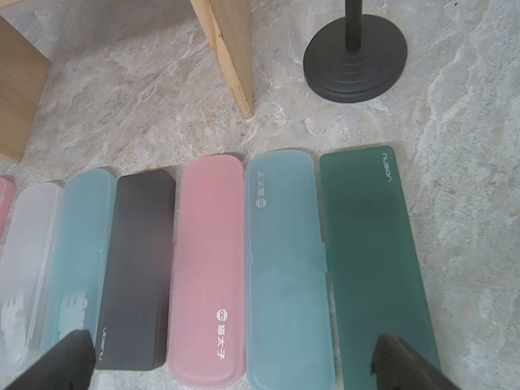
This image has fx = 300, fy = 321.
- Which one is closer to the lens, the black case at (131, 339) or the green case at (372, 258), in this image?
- The green case
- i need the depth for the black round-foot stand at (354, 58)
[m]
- 0.335 metres
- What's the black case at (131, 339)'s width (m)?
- 0.077 metres
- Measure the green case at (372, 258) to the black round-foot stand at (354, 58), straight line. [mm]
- 206 millimetres
